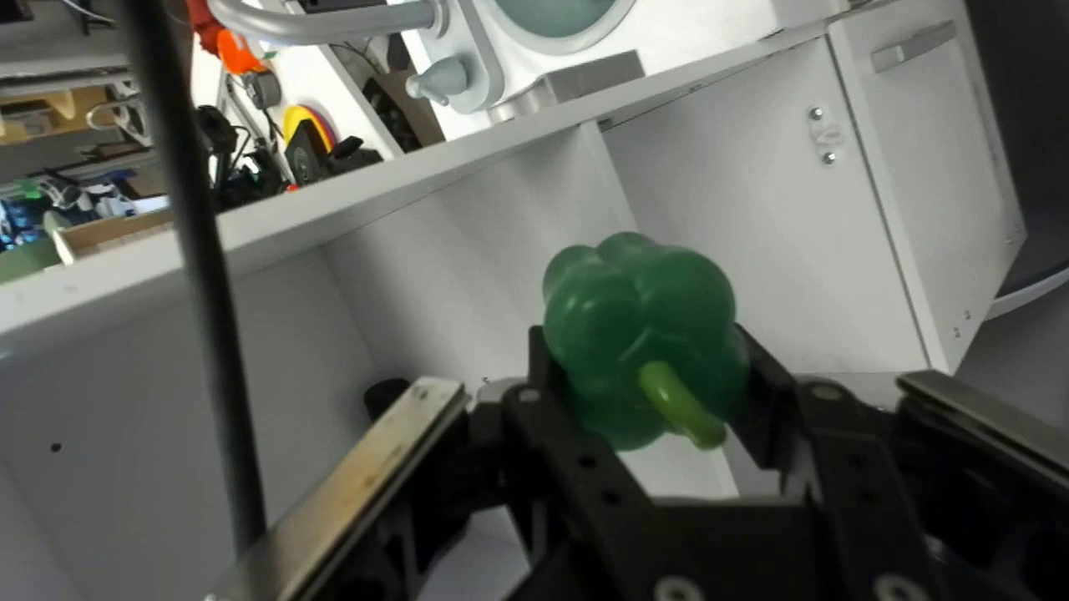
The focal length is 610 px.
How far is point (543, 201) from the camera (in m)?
0.266
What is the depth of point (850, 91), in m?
0.397
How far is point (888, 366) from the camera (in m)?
0.456
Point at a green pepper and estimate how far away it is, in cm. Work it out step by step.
Position in the image: (644, 339)
Edge pixels: (546, 342), (742, 338)
Size in pixels = √((742 − 546)² + (342 − 338)²) = 196 px
True size ≈ 4.5 cm
Depth = focal length × true size ÷ size in pixels = 610 × 4.5 ÷ 196 = 14.0 cm
